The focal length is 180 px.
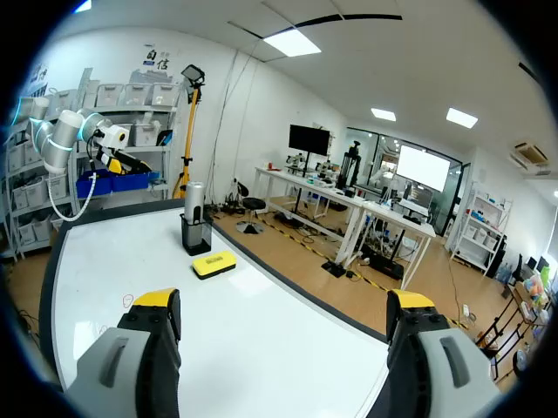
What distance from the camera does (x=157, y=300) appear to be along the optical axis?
0.232 feet

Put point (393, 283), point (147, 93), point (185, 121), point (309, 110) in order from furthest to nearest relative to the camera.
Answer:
point (309, 110) → point (185, 121) → point (393, 283) → point (147, 93)

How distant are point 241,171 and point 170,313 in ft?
10.202

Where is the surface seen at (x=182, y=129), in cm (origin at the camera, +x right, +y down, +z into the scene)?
(-130.6, -108.7, 194.0)

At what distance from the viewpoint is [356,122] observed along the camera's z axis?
509.8 centimetres

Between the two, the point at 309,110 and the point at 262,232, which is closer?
the point at 262,232

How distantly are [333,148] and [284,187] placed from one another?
226.2cm

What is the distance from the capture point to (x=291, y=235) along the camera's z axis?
247.6 centimetres

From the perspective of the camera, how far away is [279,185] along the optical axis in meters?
3.912

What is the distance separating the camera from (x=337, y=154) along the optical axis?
17.879 ft

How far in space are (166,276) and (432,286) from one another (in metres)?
2.737

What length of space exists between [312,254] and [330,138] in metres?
1.532

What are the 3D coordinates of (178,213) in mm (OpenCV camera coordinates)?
(-429, 2, 662)

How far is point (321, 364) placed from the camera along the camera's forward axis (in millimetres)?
232

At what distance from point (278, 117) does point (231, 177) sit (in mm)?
1472

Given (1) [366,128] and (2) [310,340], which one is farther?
(1) [366,128]

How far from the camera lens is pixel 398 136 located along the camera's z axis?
14.868 ft

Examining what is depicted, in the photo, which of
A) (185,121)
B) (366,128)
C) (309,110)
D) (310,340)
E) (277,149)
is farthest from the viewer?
(366,128)

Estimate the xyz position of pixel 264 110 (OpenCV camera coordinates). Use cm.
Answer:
(-33.6, -182.3, 287.7)

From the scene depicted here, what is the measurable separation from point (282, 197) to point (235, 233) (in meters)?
2.034

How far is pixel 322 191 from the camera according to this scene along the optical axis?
1.880m

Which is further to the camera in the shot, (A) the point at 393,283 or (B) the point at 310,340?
(A) the point at 393,283

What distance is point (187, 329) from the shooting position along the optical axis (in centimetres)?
24.7
